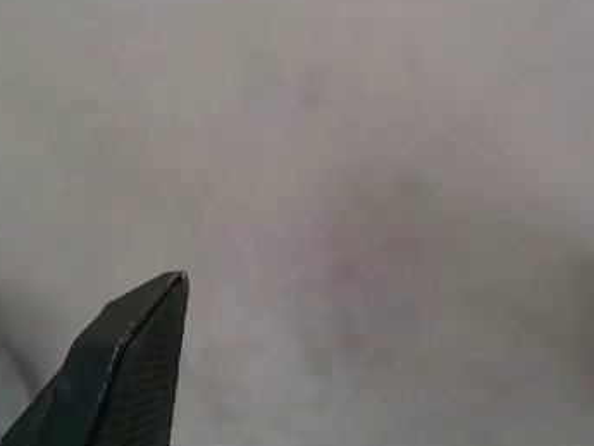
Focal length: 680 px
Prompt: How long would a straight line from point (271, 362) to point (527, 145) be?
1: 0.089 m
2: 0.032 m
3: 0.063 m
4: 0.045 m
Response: 3

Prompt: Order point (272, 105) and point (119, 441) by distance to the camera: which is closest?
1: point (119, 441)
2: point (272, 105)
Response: 1

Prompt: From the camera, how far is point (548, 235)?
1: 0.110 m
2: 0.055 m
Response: 1

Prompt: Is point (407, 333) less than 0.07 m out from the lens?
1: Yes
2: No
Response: 2

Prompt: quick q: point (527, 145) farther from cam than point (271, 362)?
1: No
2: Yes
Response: 1

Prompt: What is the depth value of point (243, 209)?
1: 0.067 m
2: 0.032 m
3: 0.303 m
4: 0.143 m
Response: 4

